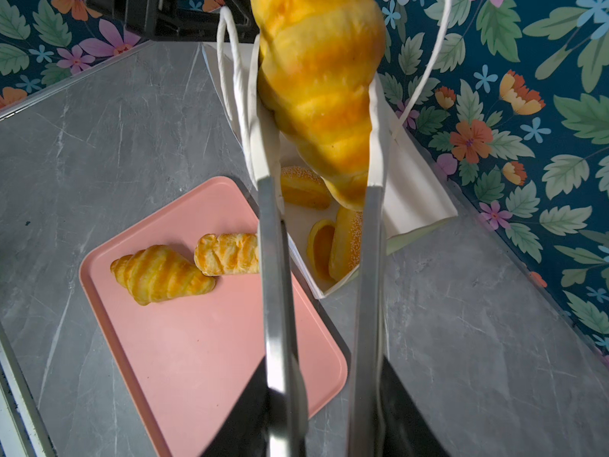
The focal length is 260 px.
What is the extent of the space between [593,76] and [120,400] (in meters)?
0.699

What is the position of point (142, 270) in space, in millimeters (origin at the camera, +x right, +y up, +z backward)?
(-227, -56, -383)

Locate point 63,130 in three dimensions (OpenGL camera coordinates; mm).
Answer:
(-436, 168, -496)

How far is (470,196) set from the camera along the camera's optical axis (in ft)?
1.548

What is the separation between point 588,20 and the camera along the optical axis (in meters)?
0.227

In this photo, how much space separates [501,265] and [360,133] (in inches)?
18.06

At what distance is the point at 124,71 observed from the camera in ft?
1.728

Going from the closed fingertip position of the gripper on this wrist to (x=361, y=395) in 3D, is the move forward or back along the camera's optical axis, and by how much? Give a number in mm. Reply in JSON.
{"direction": "back", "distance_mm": 33}

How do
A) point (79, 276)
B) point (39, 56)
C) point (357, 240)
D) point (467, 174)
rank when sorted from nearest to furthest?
point (357, 240) → point (79, 276) → point (467, 174) → point (39, 56)

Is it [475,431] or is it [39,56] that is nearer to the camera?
[475,431]

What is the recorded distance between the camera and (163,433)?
0.379 metres

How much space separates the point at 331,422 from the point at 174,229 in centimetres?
37.3

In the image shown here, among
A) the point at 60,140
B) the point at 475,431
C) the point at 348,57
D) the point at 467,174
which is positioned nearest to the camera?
the point at 348,57

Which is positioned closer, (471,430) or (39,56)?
(471,430)

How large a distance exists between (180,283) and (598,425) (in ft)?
2.201

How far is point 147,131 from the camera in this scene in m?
0.495

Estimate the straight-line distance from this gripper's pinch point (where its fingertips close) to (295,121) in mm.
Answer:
103

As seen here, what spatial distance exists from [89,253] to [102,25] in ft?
1.461

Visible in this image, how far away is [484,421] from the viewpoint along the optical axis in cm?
37.7

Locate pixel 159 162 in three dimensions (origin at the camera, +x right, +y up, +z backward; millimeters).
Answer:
(-258, 113, -480)

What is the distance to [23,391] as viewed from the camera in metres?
0.400

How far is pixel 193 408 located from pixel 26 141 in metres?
0.521

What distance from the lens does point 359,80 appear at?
120 mm

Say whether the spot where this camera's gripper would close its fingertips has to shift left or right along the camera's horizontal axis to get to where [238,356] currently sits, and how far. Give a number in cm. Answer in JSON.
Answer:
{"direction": "left", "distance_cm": 10.3}

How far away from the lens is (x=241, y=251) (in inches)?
15.36

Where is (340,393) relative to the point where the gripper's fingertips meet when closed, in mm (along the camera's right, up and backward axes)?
(49, -184, -293)

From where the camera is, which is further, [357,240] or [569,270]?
[569,270]
